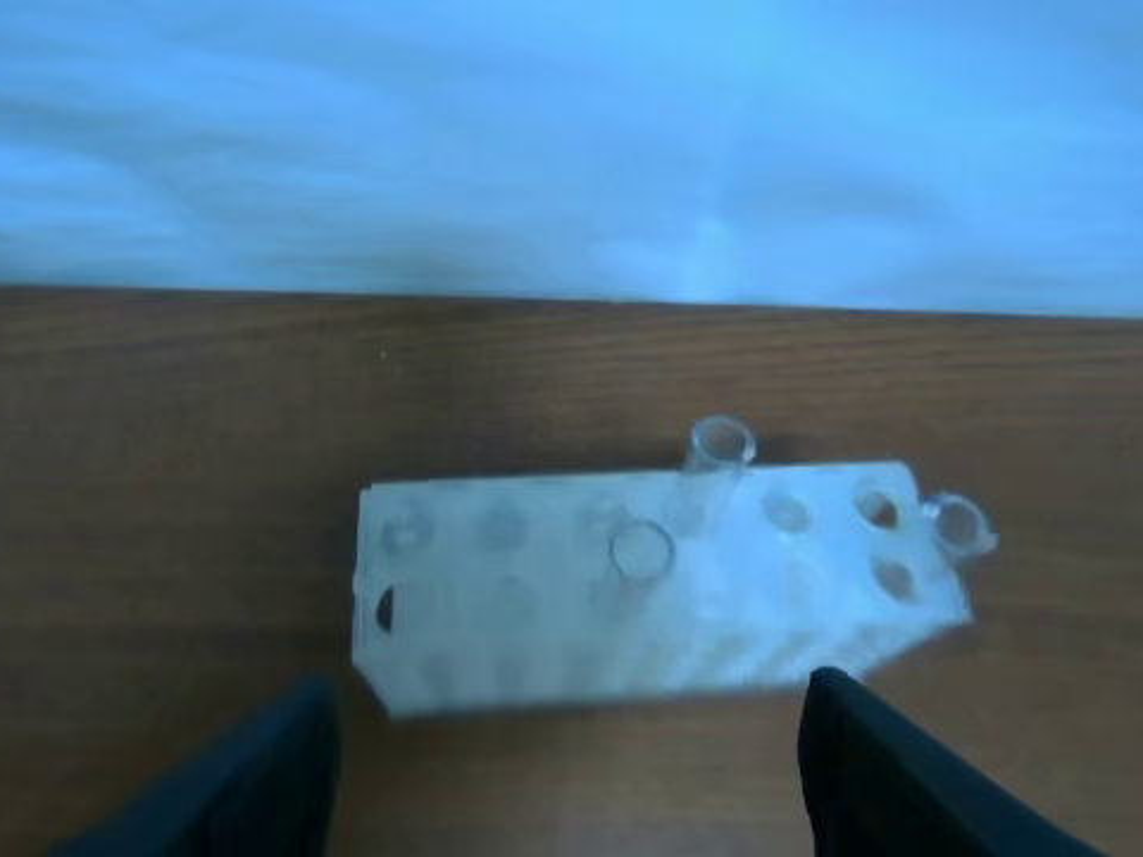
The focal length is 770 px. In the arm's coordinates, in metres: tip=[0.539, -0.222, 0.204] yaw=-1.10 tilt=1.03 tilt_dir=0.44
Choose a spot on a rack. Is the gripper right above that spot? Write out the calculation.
Rack: at (651, 593)
Where the gripper would land: (525, 845)
Gap right in the image ≈ 0.031 m
Gap up in the image ≈ 0.063 m
Image right, in the arm's axes = (cos(yaw), sin(yaw)) = (cos(-1.10), sin(-1.10)) = (0.454, -0.891)
Image up, in the arm's axes = (-sin(yaw), cos(yaw)) = (0.891, 0.454)
Move = gap right × image right + gap up × image up = 0.031 × (0.454, -0.891) + 0.063 × (0.891, 0.454) = (0.070, 0.001) m
Goal = tip + move = (0.539, -0.222) + (0.070, 0.001) = (0.609, -0.221) m
Length of the move = √(0.070² + 0.001²) = 0.070 m
Lined up (within 0.02 m)? 0.070 ≥ 0.02, so no
